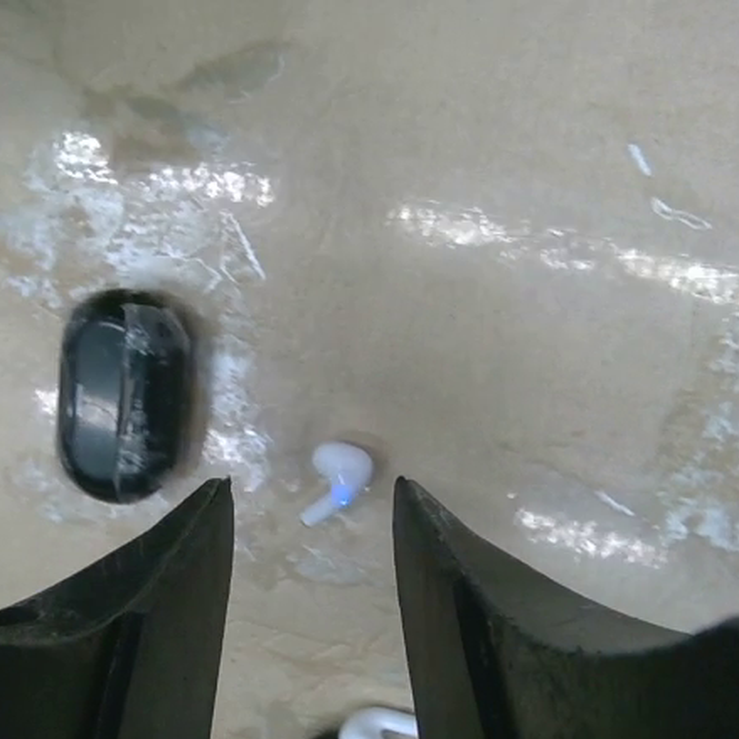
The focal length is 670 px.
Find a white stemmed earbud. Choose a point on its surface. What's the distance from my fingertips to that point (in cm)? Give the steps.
Where the fingertips would meet: at (311, 494), depth ≈ 14.9 cm
White stemmed earbud: at (344, 463), depth ≈ 21.1 cm
Forward = object depth − fingertip depth = 21.1 − 14.9 = 6.2 cm
Right of the fingertips ≈ 1.0 cm
Down from the fingertips ≈ -0.2 cm
Total distance = √(forward² + right² + down²) = √(6.2² + 1.0² + (-0.2)²) = 6.3 cm
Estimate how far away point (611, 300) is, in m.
0.189
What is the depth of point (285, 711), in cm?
23.2
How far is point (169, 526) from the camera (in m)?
0.111
